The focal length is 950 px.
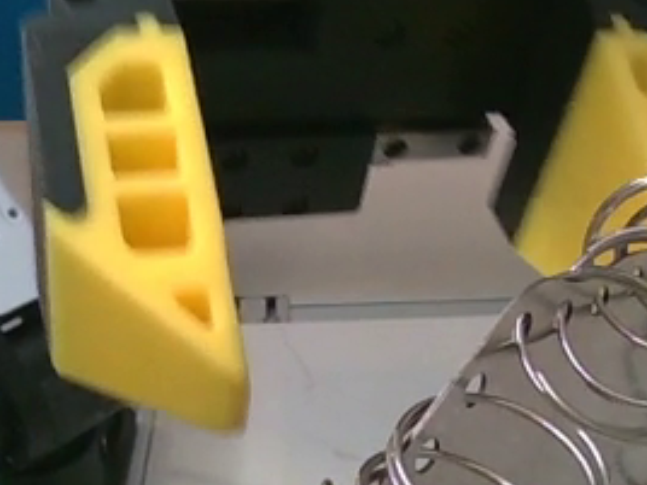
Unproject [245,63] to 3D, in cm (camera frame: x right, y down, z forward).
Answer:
(-1.5, -3.5, 18.6)

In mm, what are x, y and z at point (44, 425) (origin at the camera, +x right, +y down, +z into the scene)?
(-127, 84, 433)

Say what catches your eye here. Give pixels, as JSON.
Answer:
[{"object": "rings", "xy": [587, 360]}]

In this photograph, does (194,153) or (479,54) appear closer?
(194,153)

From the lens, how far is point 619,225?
0.589ft

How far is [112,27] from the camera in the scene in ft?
0.50

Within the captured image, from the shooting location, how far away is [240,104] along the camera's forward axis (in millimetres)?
194

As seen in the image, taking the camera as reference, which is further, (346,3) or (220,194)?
(220,194)

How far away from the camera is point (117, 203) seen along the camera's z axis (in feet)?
0.45

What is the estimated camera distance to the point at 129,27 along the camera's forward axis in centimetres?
15.4

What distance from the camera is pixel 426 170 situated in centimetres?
77.4

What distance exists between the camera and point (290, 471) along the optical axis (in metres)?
0.57

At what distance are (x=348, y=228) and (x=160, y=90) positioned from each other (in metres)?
0.65

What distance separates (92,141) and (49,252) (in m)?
0.02

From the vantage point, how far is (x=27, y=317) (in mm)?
442

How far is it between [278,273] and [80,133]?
0.68 m

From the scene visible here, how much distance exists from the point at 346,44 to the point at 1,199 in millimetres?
308

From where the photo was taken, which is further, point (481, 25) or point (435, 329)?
point (435, 329)
